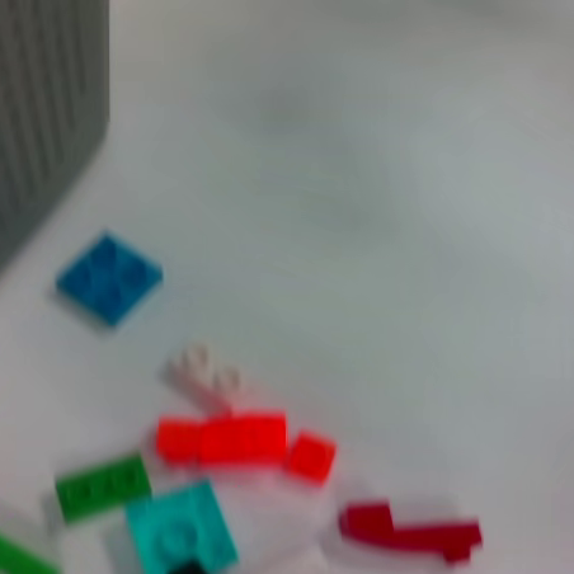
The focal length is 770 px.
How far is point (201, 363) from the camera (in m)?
0.300
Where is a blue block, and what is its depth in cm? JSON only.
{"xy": [112, 276], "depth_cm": 31.4}
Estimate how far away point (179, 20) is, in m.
0.407
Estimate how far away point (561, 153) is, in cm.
39.0
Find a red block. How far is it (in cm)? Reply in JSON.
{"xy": [313, 456], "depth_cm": 28.7}
